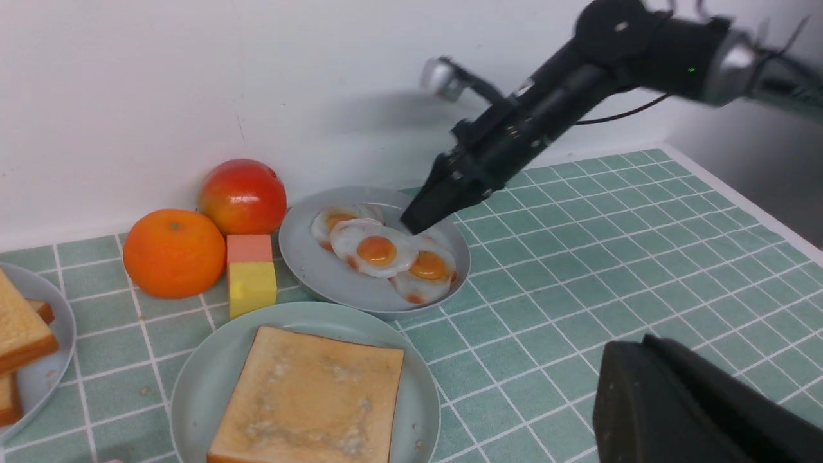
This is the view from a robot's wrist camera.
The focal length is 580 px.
Hey, how wide's the fried egg located at (378, 251)?
A: 16.7 centimetres
B: 9.1 centimetres

B

Of the two, the pale mint plate located at (209, 373) and the top slice located at (27, 338), which one is farther back?
A: the pale mint plate
B: the top slice

A

